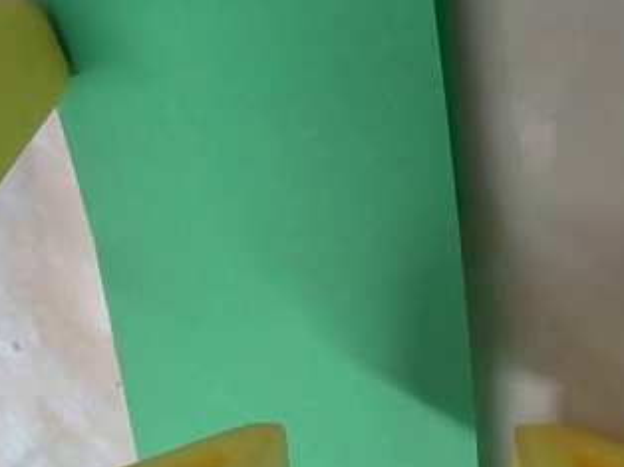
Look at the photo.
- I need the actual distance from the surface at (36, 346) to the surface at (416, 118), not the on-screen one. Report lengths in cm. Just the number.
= 15
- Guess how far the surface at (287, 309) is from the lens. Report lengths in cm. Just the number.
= 12
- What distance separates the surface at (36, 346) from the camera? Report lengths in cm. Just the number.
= 21
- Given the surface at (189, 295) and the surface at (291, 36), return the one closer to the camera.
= surface at (291, 36)
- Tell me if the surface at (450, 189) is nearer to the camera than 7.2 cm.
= No.
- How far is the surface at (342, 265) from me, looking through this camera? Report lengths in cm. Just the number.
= 11
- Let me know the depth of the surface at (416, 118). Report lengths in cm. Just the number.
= 9
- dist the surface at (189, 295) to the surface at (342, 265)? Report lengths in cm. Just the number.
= 4
